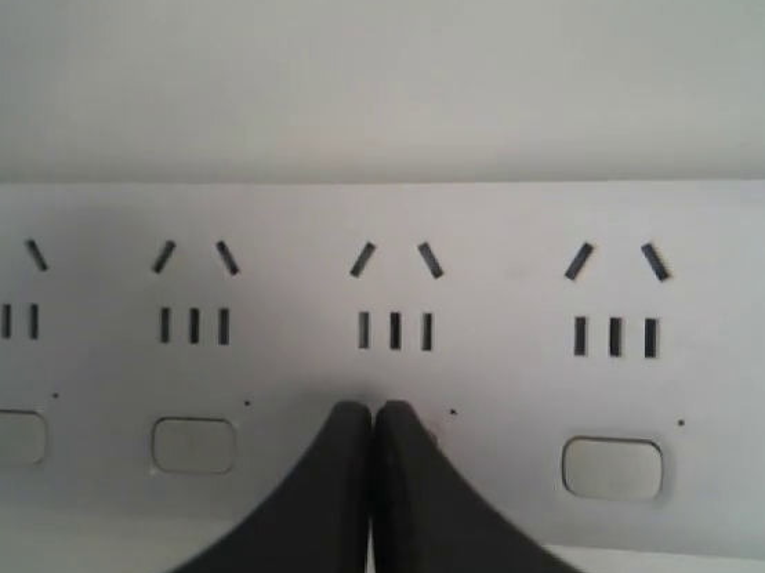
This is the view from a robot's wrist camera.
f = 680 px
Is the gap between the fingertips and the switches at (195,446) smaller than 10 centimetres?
yes
